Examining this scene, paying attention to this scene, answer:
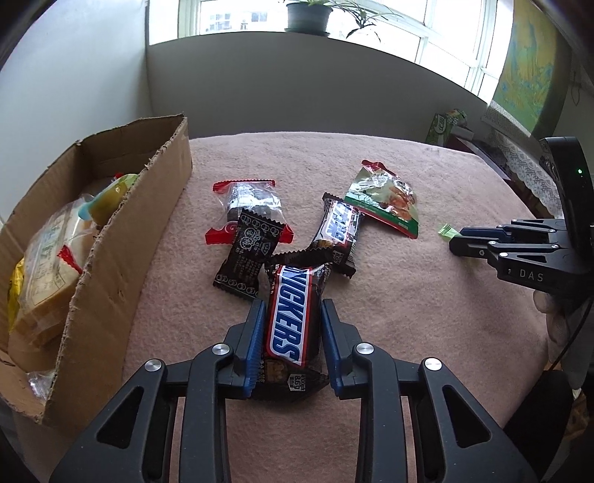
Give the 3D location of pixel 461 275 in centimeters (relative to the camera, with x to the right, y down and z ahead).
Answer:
(15.0, 2.6, 16.3)

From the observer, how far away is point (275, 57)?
0.517 m

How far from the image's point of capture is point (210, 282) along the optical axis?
0.458ft

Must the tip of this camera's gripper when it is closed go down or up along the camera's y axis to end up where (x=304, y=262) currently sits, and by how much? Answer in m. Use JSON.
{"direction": "up", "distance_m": 0.026}

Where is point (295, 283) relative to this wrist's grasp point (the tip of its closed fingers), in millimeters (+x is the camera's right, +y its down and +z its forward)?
(2, -16, -15)

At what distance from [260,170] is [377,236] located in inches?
5.28

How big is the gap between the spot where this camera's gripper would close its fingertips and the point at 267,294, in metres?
0.018

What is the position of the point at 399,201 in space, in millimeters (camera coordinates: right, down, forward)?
(105, -44, 206)

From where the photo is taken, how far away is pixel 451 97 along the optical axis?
68.1 centimetres

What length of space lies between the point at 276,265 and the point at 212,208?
3.65 inches

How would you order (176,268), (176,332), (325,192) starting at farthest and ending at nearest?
(325,192) > (176,268) > (176,332)

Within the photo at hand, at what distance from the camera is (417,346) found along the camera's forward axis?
0.122 m

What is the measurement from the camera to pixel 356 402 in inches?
3.89

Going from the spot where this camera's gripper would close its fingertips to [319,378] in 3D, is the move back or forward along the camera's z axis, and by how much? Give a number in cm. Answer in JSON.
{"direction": "back", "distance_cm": 3.9}

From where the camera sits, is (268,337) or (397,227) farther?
(397,227)

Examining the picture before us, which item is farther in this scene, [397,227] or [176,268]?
[397,227]

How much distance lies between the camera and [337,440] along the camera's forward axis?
84 millimetres

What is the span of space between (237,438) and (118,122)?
1.938 ft

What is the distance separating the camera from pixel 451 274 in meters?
0.163

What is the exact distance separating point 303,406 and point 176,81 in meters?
0.791

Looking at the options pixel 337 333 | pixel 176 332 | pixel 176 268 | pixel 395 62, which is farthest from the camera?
pixel 395 62

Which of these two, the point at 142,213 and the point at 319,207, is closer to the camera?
the point at 142,213

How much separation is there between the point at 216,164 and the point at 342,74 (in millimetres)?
655

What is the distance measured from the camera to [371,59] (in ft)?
1.823

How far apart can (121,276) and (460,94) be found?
4.149 feet

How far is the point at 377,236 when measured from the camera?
0.610 feet

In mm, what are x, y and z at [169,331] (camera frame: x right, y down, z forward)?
(-73, 50, 115)
